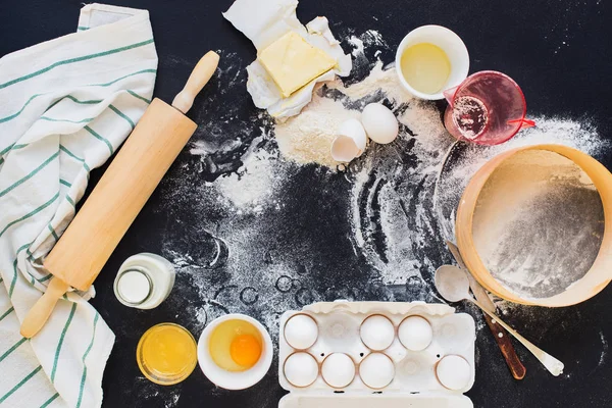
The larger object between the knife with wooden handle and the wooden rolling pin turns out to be the wooden rolling pin.
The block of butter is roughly 7.7 cm across.
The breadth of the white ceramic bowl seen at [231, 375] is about 9.1 cm.
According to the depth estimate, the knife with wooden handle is 117.5 cm from the camera.
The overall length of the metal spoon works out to 20.5 cm.
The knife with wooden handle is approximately 1.8 cm in width.
